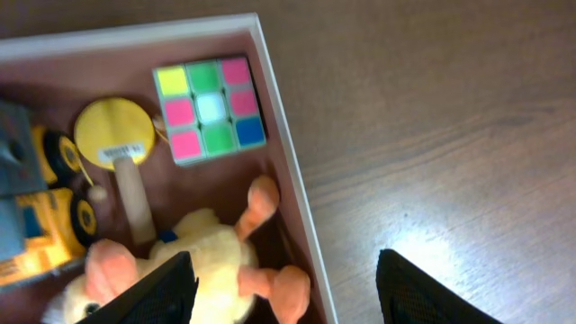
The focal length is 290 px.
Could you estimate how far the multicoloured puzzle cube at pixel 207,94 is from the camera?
17.5 centimetres
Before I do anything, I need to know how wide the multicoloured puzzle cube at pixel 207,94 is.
5.5 centimetres
